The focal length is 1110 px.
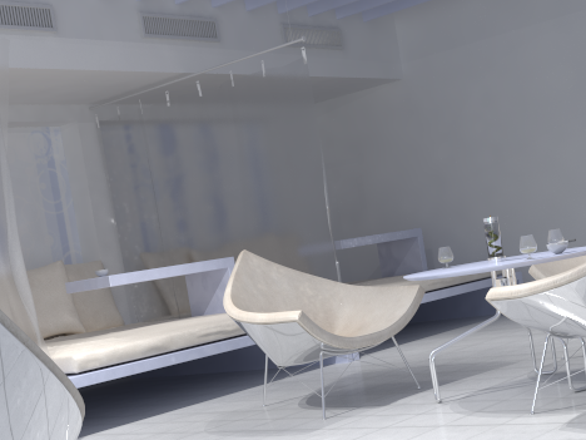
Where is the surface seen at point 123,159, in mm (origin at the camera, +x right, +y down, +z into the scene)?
(-1199, -420, 7907)

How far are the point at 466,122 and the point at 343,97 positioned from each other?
1258 millimetres

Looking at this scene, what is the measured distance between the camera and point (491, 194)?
897 cm

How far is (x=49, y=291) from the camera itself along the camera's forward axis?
24.3 feet

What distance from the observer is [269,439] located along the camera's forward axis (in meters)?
4.29

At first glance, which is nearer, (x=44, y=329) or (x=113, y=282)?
(x=113, y=282)

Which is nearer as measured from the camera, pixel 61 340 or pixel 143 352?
pixel 143 352

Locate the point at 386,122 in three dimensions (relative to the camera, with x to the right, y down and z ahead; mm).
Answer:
(794, -824, 9565)

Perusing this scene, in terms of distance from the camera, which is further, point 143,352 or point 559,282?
point 143,352

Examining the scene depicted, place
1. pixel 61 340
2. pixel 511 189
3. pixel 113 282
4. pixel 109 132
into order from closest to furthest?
pixel 113 282 < pixel 61 340 < pixel 109 132 < pixel 511 189

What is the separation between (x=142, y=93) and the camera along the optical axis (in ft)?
26.2

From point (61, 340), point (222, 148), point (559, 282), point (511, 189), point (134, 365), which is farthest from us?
point (511, 189)

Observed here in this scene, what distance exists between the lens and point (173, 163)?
7.58 metres

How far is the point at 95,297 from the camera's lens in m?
7.67

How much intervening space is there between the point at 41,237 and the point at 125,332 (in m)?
1.74

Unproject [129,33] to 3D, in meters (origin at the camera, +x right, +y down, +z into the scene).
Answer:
(-1.03, -1.17, 7.14)

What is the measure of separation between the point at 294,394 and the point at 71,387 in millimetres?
4159

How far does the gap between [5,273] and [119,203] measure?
2.79 meters

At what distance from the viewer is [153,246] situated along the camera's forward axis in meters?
7.77

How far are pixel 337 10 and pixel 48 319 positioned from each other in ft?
11.0

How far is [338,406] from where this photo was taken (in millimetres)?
4883

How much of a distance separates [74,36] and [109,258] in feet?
6.07

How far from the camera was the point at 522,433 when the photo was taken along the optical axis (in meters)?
3.60
